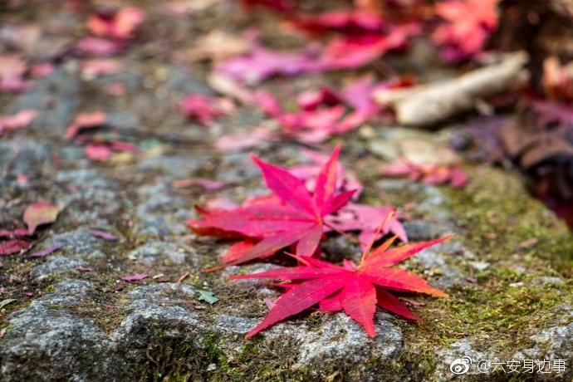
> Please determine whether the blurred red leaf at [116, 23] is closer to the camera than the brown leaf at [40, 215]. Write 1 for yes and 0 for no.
0
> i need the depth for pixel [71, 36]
Around 511 millimeters
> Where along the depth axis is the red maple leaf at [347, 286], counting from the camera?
Around 270 millimeters
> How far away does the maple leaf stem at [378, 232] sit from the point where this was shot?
Around 273 millimeters
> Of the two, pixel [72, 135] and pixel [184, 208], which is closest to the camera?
Pixel [184, 208]
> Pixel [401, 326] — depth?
Around 271 millimeters
